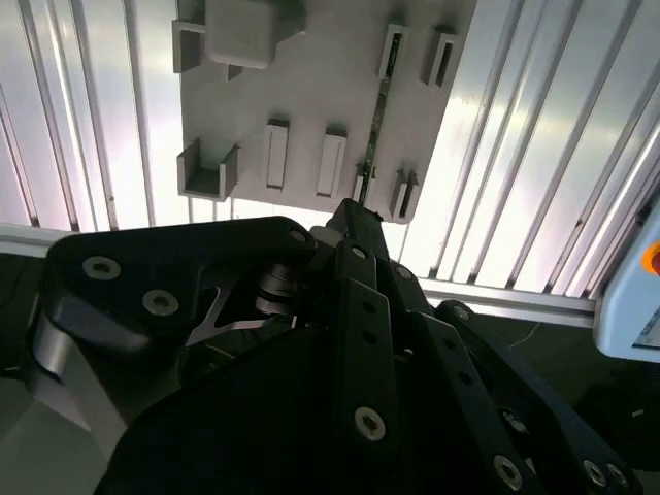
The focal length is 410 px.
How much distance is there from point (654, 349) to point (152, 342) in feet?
1.64

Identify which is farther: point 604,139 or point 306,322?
point 604,139

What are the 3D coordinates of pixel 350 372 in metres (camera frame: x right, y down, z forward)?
(0.004, 0.023, 0.074)

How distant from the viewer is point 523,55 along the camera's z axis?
30.2 cm

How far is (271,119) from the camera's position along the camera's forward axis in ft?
1.07

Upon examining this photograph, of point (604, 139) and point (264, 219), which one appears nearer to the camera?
point (264, 219)

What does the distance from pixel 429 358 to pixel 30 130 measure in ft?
1.31

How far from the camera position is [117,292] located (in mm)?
73

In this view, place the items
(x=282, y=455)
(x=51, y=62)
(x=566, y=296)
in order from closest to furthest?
(x=282, y=455) < (x=51, y=62) < (x=566, y=296)

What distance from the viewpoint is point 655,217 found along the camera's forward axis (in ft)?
1.09

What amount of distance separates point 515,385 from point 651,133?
0.34 m

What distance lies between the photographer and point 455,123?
330 millimetres

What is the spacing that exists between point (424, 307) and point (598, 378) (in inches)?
70.60

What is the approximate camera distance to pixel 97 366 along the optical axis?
0.07 meters

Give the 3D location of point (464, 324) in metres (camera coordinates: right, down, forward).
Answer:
(0.039, 0.023, 0.117)

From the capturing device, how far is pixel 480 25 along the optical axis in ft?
0.96

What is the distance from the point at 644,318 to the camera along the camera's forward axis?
38.3 cm

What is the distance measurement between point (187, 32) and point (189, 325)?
26.3cm

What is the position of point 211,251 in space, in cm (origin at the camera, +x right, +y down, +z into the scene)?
(-2.7, 0.2, 9.4)

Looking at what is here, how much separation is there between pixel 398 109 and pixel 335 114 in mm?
49

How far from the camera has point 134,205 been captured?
38.4cm

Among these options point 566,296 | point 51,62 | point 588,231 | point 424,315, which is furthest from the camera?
point 566,296

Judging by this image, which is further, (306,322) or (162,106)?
(162,106)
